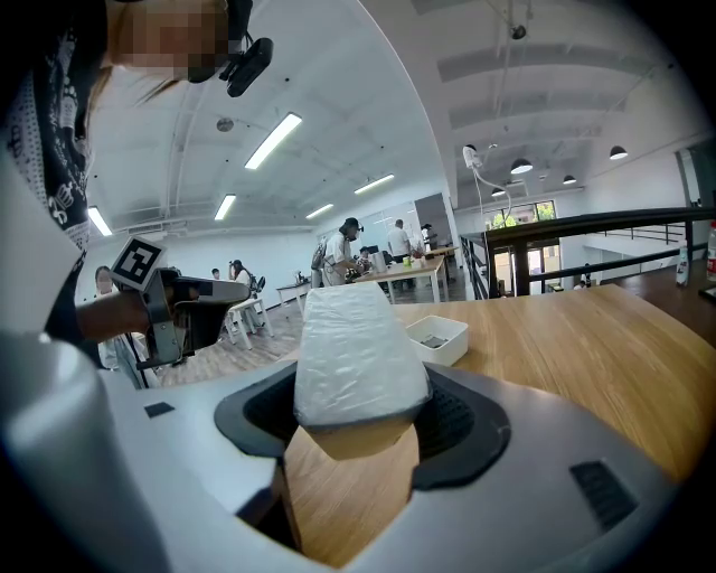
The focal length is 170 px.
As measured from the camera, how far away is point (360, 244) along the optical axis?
5.797m

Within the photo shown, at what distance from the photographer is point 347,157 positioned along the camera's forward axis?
3836 mm

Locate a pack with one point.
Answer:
[355, 351]

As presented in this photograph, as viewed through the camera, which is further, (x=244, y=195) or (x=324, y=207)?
(x=324, y=207)

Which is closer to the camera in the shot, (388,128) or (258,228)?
(388,128)

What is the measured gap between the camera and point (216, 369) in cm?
188.0

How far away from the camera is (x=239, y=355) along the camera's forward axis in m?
2.280

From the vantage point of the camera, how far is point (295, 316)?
390.2cm

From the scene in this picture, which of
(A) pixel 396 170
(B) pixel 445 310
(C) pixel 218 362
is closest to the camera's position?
(B) pixel 445 310

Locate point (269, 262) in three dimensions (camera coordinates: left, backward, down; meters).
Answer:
(3.014, -5.228, -0.671)

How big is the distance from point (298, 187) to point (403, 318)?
5.485 m

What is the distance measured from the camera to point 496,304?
511 millimetres

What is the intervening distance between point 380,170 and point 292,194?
9.666 ft

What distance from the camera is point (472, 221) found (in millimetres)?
4546

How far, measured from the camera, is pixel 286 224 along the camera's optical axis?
5.600m

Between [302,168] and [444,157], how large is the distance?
11.559 feet

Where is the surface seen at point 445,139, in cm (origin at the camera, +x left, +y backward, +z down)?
(-99.4, -148.0, -165.4)

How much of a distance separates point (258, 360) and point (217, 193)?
4345mm
